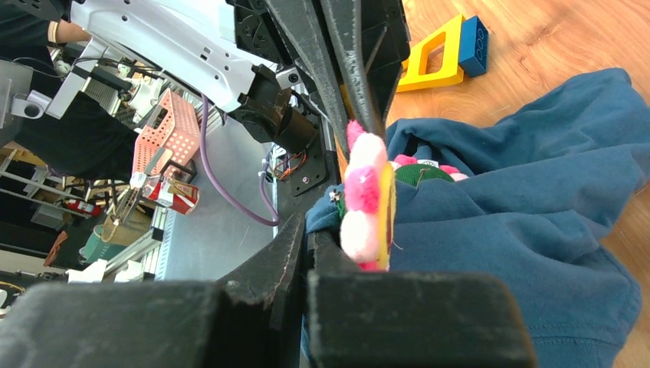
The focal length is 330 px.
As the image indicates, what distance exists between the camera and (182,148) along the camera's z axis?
0.826 metres

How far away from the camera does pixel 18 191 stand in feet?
12.423

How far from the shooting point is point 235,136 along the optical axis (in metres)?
0.753

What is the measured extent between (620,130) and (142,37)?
0.456m

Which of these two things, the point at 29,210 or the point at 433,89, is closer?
the point at 433,89

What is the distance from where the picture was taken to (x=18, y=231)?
3.721m

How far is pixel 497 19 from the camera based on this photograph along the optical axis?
40.4 centimetres

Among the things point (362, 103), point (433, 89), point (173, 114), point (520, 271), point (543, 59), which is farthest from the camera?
point (173, 114)

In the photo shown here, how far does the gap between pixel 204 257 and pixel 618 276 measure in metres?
0.592

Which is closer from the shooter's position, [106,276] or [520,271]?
[520,271]

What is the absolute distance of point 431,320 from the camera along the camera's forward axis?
3.1 cm

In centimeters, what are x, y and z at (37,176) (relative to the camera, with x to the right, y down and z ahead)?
(-333.4, -6.3, 382.4)

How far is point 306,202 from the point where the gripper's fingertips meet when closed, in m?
0.340

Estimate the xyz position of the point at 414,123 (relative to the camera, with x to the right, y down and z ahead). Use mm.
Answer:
(81, -52, 288)

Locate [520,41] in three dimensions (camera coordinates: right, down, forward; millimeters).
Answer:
(225, -160, 370)

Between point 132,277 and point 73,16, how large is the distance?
0.635m

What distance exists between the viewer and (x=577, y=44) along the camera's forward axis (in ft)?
1.068

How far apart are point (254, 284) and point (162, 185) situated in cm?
68.4

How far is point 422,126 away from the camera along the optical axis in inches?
11.07

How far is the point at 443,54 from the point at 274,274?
43.8 cm

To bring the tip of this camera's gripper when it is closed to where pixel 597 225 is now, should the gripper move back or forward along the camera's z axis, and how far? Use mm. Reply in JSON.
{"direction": "forward", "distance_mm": 54}

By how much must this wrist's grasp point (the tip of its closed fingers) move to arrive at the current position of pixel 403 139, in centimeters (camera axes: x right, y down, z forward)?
(7.8, -5.5, 14.0)

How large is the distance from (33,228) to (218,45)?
4.779 m

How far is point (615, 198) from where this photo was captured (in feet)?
0.685

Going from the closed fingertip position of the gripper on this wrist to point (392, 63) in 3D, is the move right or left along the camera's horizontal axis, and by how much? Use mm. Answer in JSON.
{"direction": "right", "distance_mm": 44}

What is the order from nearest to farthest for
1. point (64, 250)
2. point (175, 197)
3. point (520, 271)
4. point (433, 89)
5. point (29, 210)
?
point (520, 271) → point (433, 89) → point (175, 197) → point (64, 250) → point (29, 210)

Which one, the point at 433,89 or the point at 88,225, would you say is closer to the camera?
the point at 433,89
